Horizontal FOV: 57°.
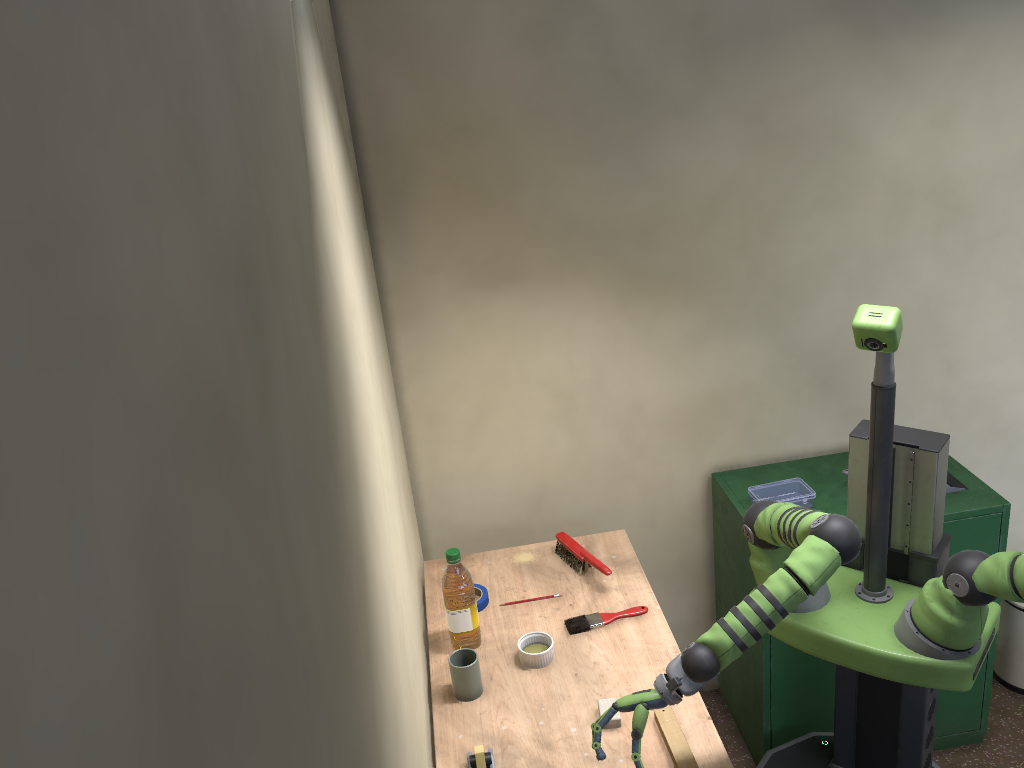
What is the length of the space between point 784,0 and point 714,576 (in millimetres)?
1847

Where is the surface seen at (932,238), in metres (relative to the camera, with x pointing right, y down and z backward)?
(1.294, -0.448, -2.884)

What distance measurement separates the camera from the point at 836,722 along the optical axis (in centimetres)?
263.4

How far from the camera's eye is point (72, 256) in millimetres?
398

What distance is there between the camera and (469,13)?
2.49 meters

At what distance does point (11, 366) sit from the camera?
0.33 m

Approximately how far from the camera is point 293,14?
147.7 cm

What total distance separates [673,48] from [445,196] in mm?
749

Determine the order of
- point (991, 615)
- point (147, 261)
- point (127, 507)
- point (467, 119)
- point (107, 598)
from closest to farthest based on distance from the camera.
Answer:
point (107, 598)
point (127, 507)
point (147, 261)
point (991, 615)
point (467, 119)

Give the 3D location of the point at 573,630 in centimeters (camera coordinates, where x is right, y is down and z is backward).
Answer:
(15.8, 63.3, -240.8)

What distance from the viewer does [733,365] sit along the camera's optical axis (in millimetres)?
2959

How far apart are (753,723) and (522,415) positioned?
1.25 m

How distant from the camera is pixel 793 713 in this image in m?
2.91

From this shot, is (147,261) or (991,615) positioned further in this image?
(991,615)

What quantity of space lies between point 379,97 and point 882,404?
4.951 feet

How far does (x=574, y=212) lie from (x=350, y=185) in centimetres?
75.2

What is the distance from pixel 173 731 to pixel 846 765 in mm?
2659

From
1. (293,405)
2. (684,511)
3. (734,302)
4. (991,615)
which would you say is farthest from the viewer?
(684,511)

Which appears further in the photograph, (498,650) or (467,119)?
(467,119)

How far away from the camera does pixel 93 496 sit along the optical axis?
38.2cm

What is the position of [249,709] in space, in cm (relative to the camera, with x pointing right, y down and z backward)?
(-16.2, 20.1, -57.9)

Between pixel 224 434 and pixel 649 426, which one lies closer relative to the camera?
pixel 224 434

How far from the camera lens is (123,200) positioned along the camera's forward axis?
1.571ft
